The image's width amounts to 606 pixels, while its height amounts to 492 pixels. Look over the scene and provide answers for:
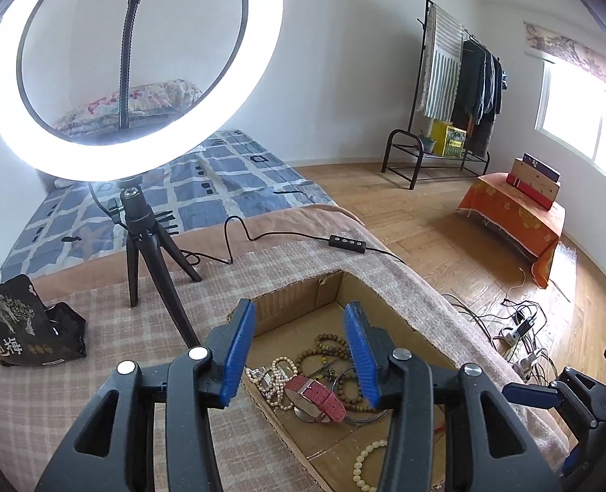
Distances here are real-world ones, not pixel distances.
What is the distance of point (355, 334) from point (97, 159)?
0.216 meters

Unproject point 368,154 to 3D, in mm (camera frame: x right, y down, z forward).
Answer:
(563, -780, 1970)

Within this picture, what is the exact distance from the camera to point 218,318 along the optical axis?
30.9 cm

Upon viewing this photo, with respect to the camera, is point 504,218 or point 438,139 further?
point 438,139

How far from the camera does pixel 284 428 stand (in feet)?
0.663

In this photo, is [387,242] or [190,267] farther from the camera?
[387,242]

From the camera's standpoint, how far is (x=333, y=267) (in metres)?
0.411

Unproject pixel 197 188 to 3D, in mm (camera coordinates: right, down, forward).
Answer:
(-300, -163, 653)

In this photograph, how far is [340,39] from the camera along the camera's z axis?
4.107 feet

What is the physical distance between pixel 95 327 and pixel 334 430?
0.341m

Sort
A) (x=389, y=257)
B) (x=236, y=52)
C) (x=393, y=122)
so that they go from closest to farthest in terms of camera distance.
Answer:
(x=236, y=52) < (x=389, y=257) < (x=393, y=122)

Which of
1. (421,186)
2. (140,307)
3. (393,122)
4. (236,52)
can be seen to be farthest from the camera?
(393,122)

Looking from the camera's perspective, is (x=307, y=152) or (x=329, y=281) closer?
(x=329, y=281)

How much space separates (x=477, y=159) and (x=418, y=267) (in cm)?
215.0

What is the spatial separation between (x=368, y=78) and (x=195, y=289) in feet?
6.226

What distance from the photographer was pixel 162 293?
235 millimetres

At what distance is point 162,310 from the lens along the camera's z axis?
30.4 centimetres

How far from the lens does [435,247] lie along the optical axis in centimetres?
108.5

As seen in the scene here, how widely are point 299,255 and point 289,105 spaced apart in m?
1.373

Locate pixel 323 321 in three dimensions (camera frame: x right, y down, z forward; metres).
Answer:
(0.027, 0.099, 0.316)

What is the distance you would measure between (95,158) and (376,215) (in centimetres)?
127.1

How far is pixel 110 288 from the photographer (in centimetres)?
31.1

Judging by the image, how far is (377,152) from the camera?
1.995 meters
